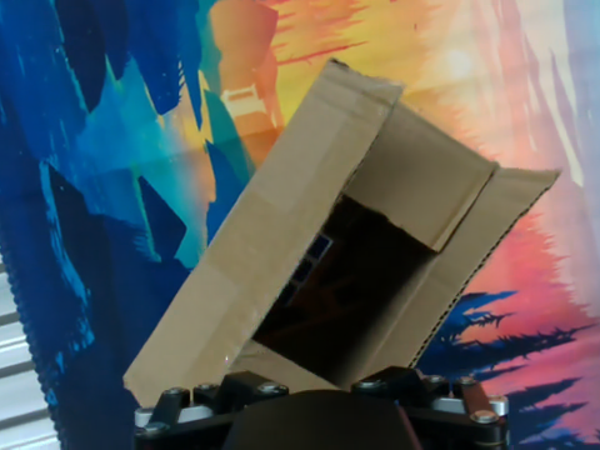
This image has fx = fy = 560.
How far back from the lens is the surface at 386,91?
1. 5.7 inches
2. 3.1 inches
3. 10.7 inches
3.

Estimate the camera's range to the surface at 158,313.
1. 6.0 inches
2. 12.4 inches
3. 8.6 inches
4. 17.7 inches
4.

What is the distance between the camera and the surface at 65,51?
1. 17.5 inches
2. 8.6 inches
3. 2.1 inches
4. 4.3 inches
1.

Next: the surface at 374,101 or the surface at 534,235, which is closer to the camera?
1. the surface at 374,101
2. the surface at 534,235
1.

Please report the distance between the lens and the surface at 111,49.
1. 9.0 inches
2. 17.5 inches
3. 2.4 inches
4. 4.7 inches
2.

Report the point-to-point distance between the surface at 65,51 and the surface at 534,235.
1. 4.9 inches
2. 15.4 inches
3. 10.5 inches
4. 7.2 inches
2.

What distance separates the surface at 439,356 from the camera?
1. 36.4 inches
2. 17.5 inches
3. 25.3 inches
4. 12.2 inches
2.

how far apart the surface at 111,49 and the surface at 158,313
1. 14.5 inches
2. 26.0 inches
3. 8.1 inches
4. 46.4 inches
3.

